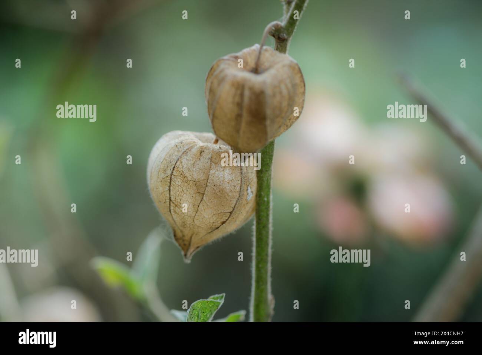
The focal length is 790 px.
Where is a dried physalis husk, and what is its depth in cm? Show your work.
Location: (198, 188)
Edges: (168, 133), (224, 234)
Apparent span = √((224 - 168)² + (234 - 133)²) = 115 px
Real span ≈ 3.3 cm
Distance = focal length × real span / apparent span = 790 × 3.3 / 115 = 22.7 cm
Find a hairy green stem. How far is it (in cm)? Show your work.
Location: (262, 239)
Edges: (260, 321), (271, 141)
Apparent span = √((271 - 260)² + (321 - 141)²) = 180 px
Real span ≈ 5.0 cm
Distance = focal length × real span / apparent span = 790 × 5.0 / 180 = 21.9 cm
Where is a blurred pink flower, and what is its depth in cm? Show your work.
Location: (421, 207)
Edges: (369, 189), (451, 223)
Apparent span = √((451 - 369)² + (223 - 189)²) = 89 px
Real span ≈ 4.6 cm
Distance = focal length × real span / apparent span = 790 × 4.6 / 89 = 40.8 cm
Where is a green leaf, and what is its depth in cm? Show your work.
Location: (148, 258)
Edges: (142, 283), (154, 229)
Apparent span = √((154 - 142)² + (283 - 229)²) = 55 px
Real span ≈ 2.1 cm
Distance = focal length × real span / apparent span = 790 × 2.1 / 55 = 30.2 cm
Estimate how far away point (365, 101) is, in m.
0.554
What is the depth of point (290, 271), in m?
0.466
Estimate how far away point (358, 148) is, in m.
0.451
